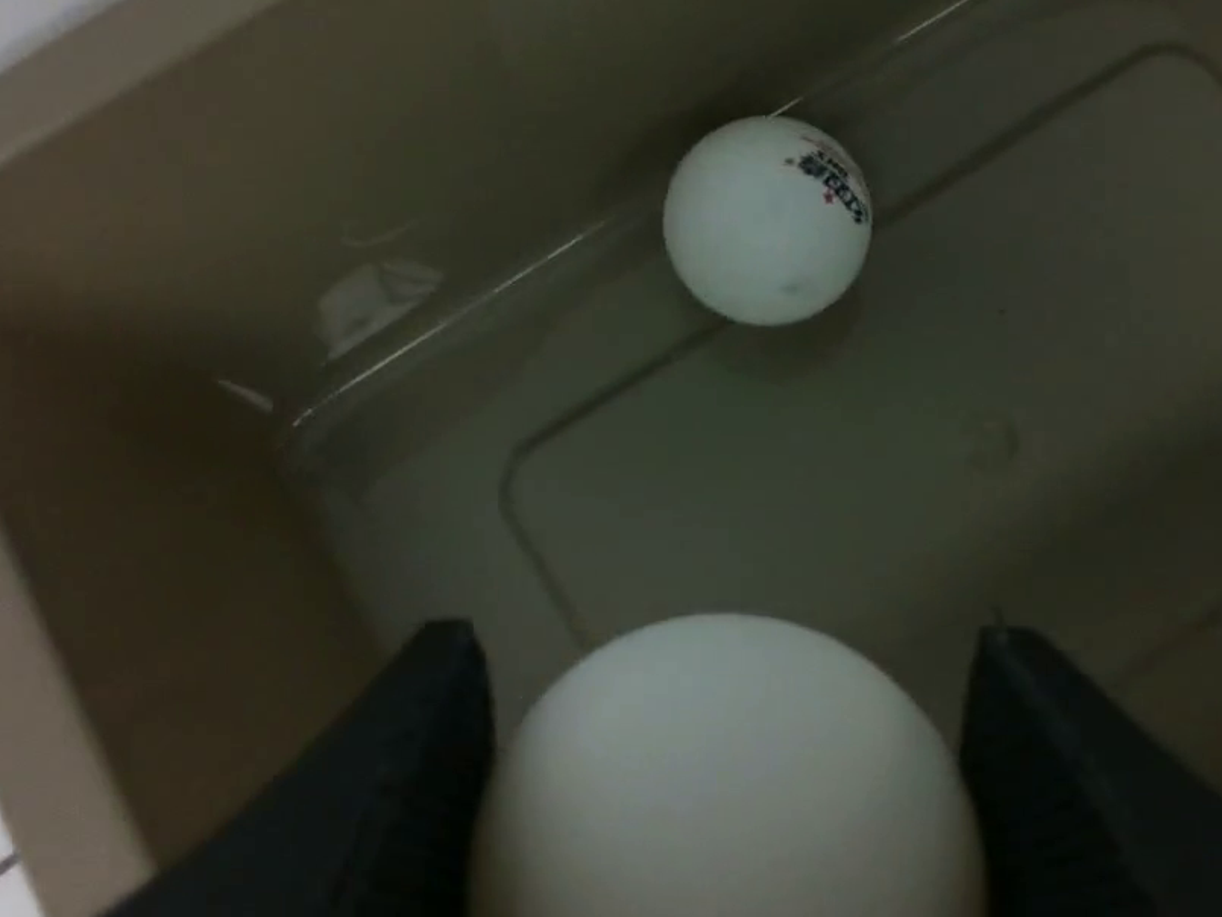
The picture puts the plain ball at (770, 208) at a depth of 25.2 cm.
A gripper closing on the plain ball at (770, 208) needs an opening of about 4.0 cm.
